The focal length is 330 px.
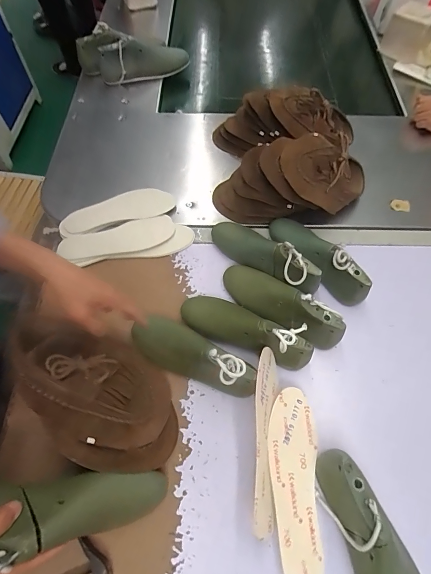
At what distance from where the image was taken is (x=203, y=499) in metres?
0.489

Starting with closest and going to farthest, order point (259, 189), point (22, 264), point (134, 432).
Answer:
point (22, 264)
point (134, 432)
point (259, 189)

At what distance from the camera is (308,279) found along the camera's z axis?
1.957 feet

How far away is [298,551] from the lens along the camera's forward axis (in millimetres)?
454

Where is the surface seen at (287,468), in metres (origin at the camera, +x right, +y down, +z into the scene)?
(0.109, 0.275, 0.493)

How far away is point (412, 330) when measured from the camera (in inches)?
24.32

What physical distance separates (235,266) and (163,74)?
0.695 m

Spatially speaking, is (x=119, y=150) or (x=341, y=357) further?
(x=119, y=150)

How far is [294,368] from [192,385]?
18.0 centimetres

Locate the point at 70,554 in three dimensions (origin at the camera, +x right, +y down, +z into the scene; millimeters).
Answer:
(-224, 413, 504)

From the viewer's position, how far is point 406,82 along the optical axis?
39.42 inches

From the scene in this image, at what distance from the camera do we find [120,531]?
0.467 metres

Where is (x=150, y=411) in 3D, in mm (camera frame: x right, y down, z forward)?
(-100, 193, 505)

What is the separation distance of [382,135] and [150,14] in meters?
0.889

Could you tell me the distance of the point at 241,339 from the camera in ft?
1.844

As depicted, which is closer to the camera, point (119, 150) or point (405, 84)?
point (119, 150)

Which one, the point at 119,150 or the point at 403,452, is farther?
the point at 119,150

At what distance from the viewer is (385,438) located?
0.542 meters

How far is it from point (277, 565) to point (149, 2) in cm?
154.9

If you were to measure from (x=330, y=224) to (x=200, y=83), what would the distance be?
2.416ft

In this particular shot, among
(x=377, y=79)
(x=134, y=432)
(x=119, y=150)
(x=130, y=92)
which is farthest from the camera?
(x=377, y=79)

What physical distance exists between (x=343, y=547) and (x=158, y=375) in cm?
41.9

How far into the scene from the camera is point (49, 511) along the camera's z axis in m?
0.391
